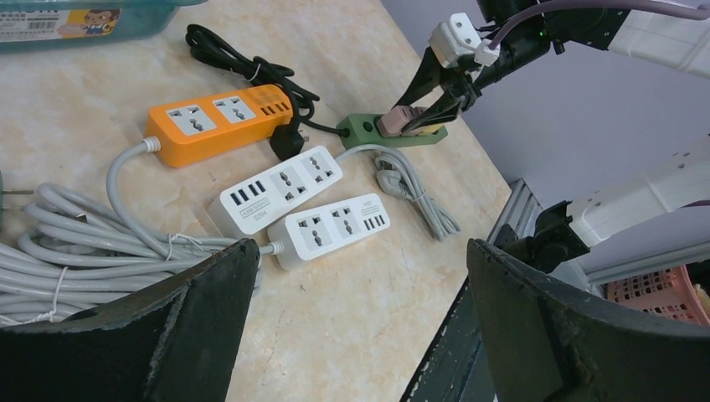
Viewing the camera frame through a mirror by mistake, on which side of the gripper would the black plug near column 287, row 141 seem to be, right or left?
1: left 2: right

2

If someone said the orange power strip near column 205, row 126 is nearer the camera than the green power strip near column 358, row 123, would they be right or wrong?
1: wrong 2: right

2

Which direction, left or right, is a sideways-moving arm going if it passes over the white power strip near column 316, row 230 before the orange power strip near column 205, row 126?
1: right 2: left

2

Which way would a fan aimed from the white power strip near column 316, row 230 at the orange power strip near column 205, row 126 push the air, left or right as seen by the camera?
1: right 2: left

2

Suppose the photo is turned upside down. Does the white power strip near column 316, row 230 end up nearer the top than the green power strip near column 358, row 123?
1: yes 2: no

1

